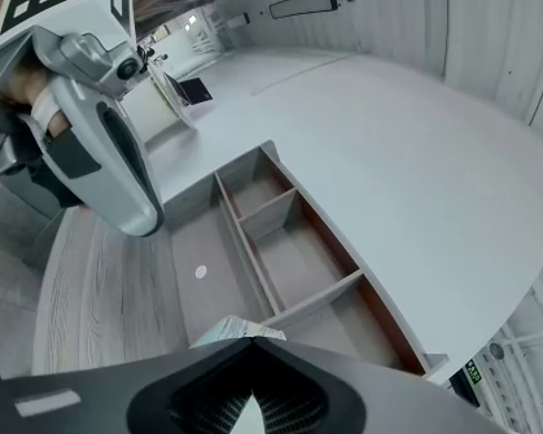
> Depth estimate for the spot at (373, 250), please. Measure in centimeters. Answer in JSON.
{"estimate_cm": 53.8}
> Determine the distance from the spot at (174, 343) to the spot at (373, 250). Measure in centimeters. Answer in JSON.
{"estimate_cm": 65.3}
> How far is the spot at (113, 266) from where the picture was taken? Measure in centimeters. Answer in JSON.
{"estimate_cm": 41.0}
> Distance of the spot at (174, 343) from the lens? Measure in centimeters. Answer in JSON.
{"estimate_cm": 45.8}
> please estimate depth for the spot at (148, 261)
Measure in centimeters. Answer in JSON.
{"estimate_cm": 57.2}
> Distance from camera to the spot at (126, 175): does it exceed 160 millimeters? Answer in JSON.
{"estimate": false}
